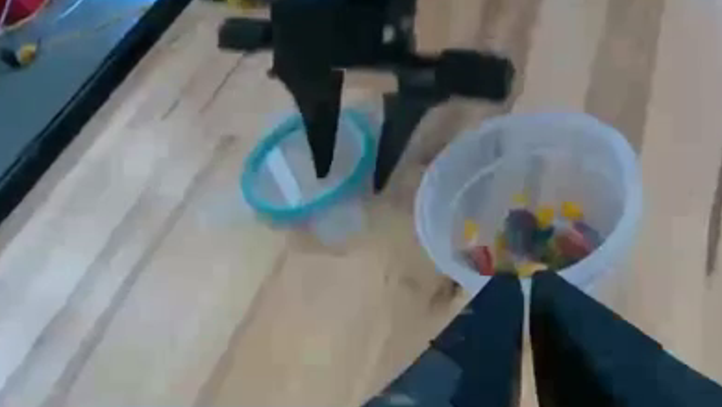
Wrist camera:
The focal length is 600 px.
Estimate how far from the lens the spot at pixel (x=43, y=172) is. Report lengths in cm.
Roughly 63.8 cm
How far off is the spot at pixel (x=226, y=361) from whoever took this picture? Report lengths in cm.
Roughly 41.2 cm
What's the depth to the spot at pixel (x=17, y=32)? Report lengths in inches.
Roughly 101.8 in
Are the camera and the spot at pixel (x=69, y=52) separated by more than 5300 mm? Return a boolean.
False
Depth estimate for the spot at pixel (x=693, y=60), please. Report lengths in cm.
Roughly 40.4 cm
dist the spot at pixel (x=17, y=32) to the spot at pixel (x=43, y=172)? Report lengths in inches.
Roughly 90.5 in
